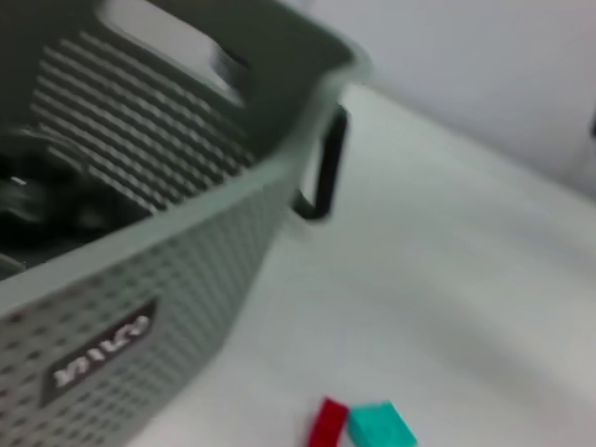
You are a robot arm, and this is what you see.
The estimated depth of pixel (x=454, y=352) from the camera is 528 mm.
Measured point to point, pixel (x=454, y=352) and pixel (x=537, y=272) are 191 mm apart.
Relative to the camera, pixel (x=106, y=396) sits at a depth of 297 mm.
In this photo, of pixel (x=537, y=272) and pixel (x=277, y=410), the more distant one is pixel (x=537, y=272).
